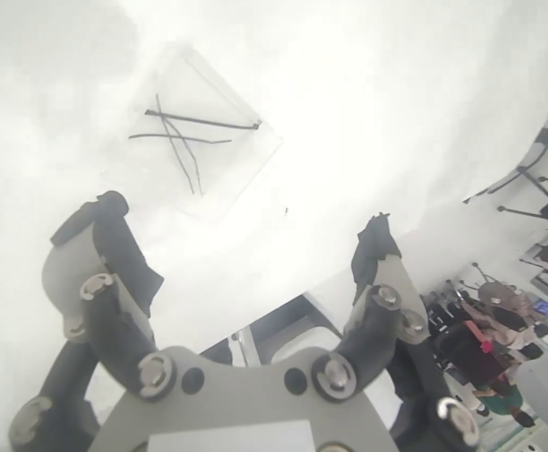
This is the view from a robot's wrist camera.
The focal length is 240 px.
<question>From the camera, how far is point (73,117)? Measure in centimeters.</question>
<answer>14.1 centimeters.</answer>
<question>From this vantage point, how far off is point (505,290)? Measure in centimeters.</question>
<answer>310.4 centimeters, roughly.</answer>
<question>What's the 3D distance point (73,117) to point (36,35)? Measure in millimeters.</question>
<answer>~44 millimeters</answer>
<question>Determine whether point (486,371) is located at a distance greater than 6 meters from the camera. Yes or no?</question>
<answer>no</answer>
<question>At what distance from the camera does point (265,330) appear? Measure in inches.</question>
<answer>Depth: 25.7 inches.</answer>
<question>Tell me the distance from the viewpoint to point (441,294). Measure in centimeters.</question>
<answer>Its depth is about 380.2 centimeters.</answer>
